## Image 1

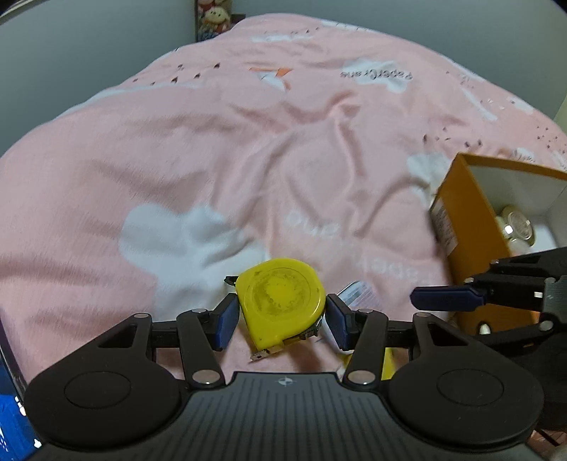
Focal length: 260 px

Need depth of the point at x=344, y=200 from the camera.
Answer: 27.8 cm
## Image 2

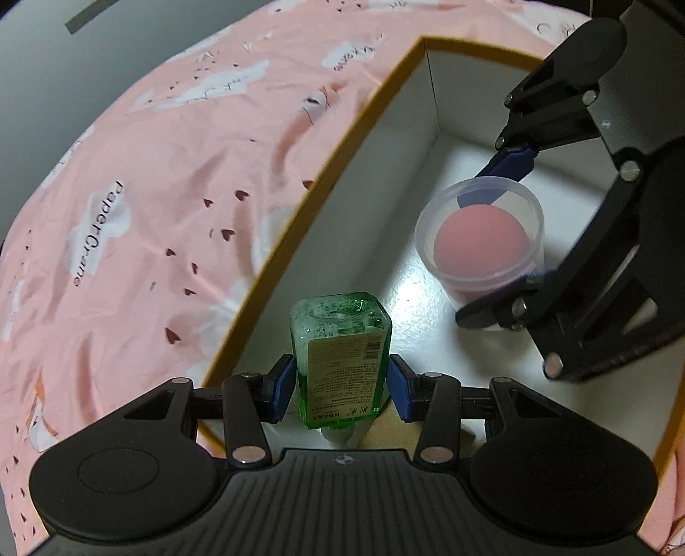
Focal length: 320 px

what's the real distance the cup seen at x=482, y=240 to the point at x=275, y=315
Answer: 11.3 cm
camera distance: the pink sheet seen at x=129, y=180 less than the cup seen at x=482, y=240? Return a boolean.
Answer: False
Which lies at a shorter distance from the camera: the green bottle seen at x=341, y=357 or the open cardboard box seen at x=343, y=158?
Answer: The green bottle
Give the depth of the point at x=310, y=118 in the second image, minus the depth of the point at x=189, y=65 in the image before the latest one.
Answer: -11.7 cm
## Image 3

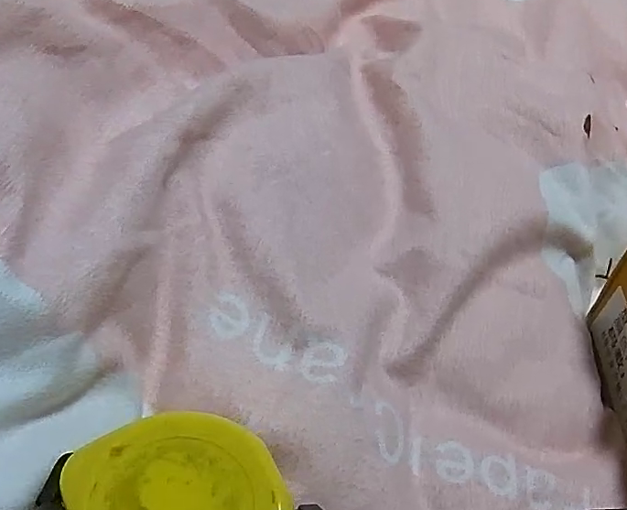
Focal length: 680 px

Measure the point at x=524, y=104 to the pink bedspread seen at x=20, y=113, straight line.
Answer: 26.2 cm
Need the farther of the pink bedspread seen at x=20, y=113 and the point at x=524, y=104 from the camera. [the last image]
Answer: The point at x=524, y=104
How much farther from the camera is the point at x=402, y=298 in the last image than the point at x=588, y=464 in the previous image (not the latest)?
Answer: 22.5 cm
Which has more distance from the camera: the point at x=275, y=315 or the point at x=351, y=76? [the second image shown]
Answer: The point at x=351, y=76
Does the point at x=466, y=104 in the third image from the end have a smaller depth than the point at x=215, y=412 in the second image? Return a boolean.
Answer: False
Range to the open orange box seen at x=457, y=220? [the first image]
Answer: 24.9 cm
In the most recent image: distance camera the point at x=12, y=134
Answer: 17.8 cm
